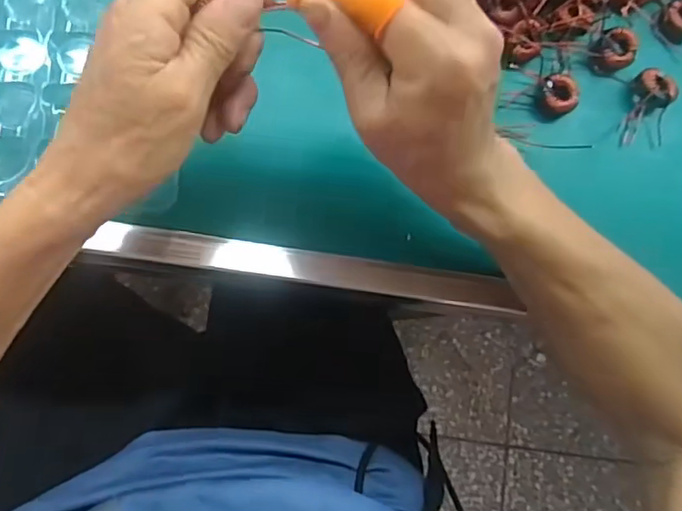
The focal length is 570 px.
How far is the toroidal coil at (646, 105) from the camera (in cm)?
38.1
